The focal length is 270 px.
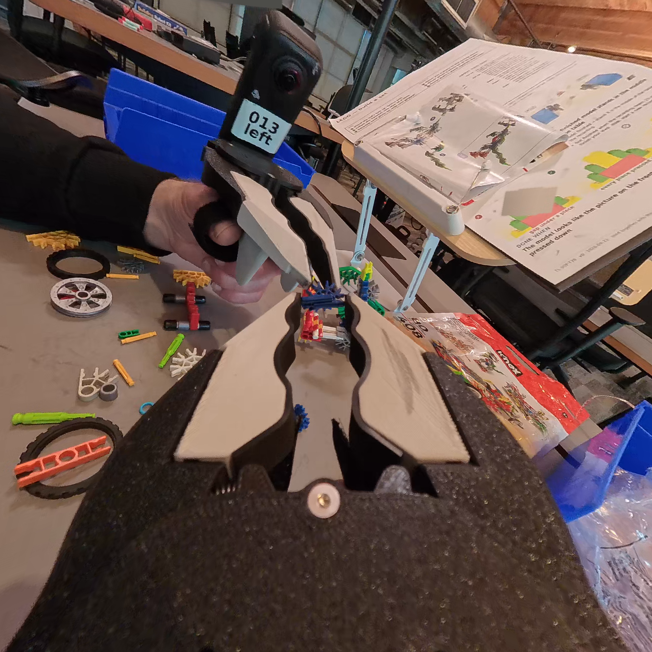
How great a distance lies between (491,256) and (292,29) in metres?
0.234

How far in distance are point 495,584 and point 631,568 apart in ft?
0.931

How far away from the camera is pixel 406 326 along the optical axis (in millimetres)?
407

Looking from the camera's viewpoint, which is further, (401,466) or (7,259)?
(7,259)

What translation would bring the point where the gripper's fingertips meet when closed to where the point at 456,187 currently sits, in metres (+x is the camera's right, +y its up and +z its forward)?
(0.137, 0.130, 0.135)

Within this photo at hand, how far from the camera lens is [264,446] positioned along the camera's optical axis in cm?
6.7

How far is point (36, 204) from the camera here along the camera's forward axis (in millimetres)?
249

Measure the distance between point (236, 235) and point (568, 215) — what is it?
11.58 inches

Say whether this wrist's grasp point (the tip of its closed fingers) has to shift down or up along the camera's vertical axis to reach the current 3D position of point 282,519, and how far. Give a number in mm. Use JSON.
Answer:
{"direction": "down", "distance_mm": 49}

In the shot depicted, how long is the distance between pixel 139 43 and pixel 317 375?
82.2cm

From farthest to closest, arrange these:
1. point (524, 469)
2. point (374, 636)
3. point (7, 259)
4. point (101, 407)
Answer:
point (7, 259), point (101, 407), point (524, 469), point (374, 636)

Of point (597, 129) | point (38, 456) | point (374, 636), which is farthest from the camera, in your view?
point (597, 129)

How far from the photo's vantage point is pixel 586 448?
0.321 meters

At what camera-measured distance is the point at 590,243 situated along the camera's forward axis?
0.757ft

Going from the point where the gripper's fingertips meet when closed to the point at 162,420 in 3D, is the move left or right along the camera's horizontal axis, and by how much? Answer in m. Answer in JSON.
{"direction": "left", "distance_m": 0.043}

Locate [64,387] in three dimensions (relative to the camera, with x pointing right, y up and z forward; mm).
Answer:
(-176, -42, 184)

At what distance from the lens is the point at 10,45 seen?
1.134 feet

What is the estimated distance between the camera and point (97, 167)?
0.812 ft

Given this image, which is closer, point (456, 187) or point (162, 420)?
point (162, 420)

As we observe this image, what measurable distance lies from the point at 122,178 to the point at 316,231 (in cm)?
20.9

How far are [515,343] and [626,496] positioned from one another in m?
1.346

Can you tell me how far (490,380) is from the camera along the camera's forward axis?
0.401 meters

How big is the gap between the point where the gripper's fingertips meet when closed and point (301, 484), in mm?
142

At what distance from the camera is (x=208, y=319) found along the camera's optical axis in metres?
0.280

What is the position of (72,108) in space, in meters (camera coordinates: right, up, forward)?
(-0.469, 0.403, 0.506)

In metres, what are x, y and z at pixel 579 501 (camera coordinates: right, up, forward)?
(0.165, -0.114, 0.178)

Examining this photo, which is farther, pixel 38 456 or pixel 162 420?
pixel 38 456
